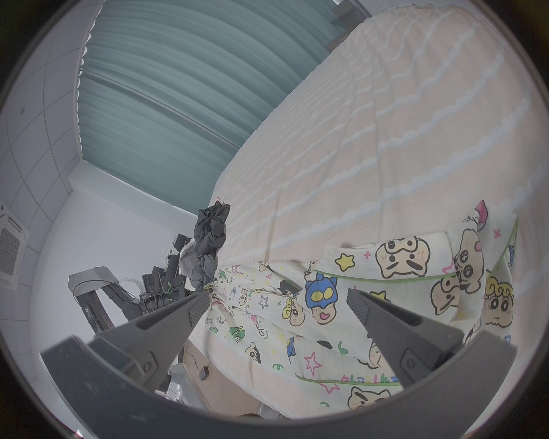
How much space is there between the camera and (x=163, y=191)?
6.638 ft

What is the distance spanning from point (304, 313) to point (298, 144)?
16.66 inches

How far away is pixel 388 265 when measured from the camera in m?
0.12

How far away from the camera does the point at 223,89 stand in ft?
3.44

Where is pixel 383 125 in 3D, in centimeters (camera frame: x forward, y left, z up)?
(19.0, -18.6, 16.0)

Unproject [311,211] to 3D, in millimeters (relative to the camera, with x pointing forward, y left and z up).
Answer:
(266, -68, 14)

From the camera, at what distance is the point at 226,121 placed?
130.3 centimetres

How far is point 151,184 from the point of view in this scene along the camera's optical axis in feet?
6.17

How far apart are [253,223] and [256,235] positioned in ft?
0.18

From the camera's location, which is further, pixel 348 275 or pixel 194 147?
pixel 194 147

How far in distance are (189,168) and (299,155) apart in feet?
6.13

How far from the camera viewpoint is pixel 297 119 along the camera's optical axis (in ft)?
1.68

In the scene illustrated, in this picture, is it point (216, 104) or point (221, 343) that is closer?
point (221, 343)

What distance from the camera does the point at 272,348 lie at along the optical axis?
18.9 centimetres

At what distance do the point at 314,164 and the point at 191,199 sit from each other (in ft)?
7.86

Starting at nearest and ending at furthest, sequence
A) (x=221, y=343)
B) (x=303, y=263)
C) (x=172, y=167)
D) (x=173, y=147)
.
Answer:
1. (x=303, y=263)
2. (x=221, y=343)
3. (x=173, y=147)
4. (x=172, y=167)

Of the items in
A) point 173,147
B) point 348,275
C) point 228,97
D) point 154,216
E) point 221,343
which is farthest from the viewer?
point 154,216

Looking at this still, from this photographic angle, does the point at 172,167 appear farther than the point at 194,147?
Yes

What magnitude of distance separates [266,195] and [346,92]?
39.5 cm

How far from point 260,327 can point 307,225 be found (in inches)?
8.10

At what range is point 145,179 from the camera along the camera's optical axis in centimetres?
180.0

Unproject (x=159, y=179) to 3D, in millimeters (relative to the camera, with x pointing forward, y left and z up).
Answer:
(1836, 1717, 589)

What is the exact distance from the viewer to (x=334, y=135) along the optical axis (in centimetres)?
29.4
